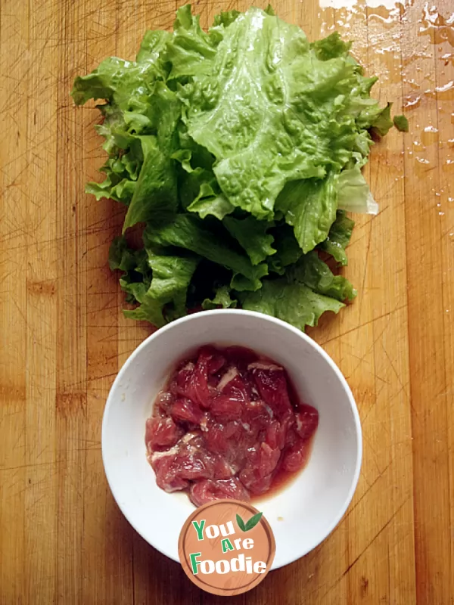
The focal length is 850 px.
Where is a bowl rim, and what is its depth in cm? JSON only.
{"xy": [285, 327], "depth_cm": 39.3}
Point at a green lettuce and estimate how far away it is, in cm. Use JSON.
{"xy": [235, 165], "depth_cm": 37.9}
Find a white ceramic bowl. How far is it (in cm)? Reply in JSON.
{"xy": [281, 509], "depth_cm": 41.3}
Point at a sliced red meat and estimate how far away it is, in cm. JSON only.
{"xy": [227, 426], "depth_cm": 40.9}
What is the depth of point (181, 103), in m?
0.391
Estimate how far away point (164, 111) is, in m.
0.396
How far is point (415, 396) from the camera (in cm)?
44.4
